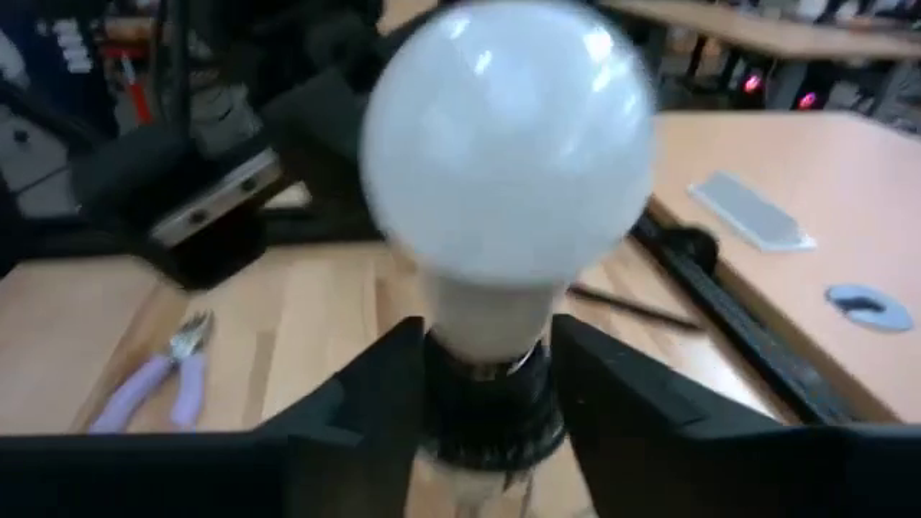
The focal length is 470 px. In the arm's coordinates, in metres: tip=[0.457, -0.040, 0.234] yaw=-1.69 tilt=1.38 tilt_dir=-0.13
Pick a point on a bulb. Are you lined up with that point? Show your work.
Bulb: pixel (507, 131)
Going straight down, the gripper lands at: (502, 335)
Gap right in the picture ≈ -0.006 m
Gap up in the picture ≈ -0.012 m (measured in the arm's xy plane; from this camera angle, the point appears above the landing spot)
Picture right, in the arm's axes = (cos(yaw), sin(yaw)) = (cos(-1.69), sin(-1.69)) = (-0.119, -0.993)
Picture up, in the arm's axes = (-sin(yaw), cos(yaw)) = (0.993, -0.119)
Move = gap right × picture right + gap up × picture up = -0.006 × (-0.119, -0.993) + (-0.012) × (0.993, -0.119) = (-0.011, 0.007) m
Goal = tip + move = (0.457, -0.040) + (-0.011, 0.007) = (0.446, -0.033) m
Distance to move = √((-0.011)² + 0.007²) = 0.013 m
Lined up (within 0.02 m)? 0.013 < 0.02, so yes
